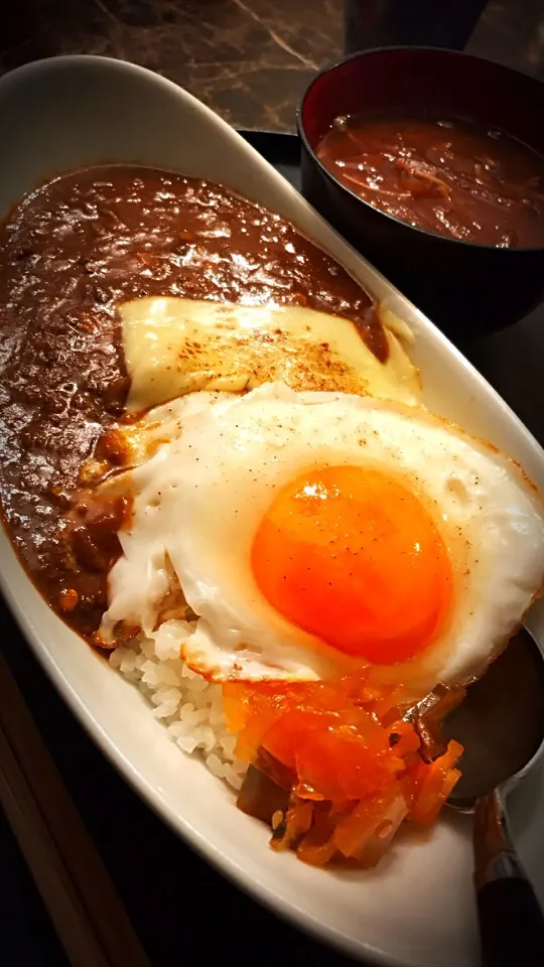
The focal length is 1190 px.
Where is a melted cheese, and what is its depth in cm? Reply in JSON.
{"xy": [252, 351], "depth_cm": 30.4}
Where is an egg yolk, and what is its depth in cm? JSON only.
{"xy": [355, 563], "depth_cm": 25.7}
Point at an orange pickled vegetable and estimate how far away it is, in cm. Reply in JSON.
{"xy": [342, 762], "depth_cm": 23.0}
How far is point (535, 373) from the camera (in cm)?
32.7
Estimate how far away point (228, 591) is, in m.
0.255
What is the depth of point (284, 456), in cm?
27.3
